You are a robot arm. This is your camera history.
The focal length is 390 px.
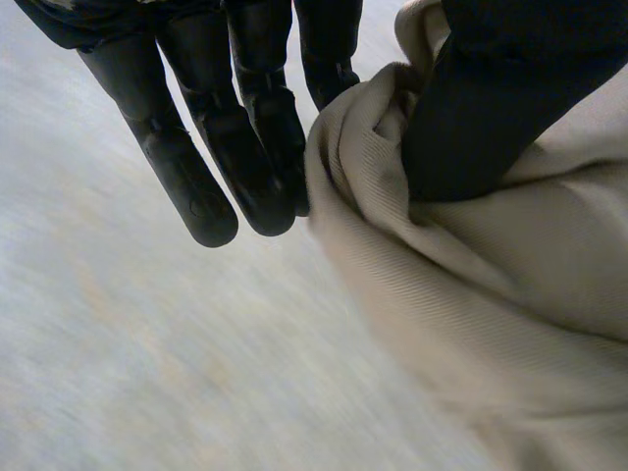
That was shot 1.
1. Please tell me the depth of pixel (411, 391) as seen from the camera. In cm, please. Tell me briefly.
Maybe 52.4 centimetres.
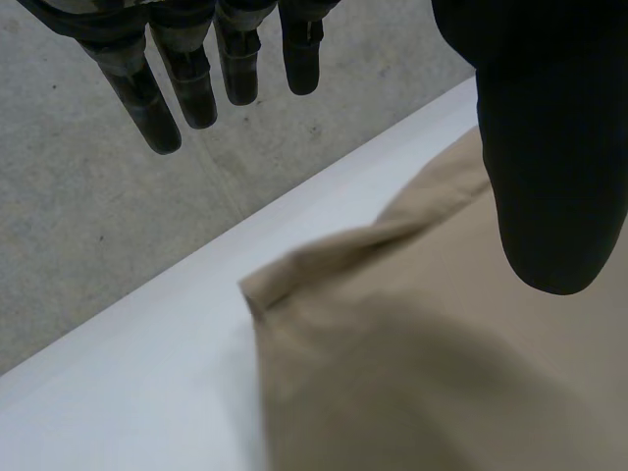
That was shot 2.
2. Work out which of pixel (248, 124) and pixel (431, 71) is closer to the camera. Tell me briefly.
Pixel (248, 124) is in front.
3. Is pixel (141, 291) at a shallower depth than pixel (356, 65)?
yes
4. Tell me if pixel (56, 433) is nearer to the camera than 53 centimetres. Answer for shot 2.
yes
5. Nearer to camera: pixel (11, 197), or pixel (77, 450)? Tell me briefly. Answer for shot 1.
Should be pixel (77, 450).
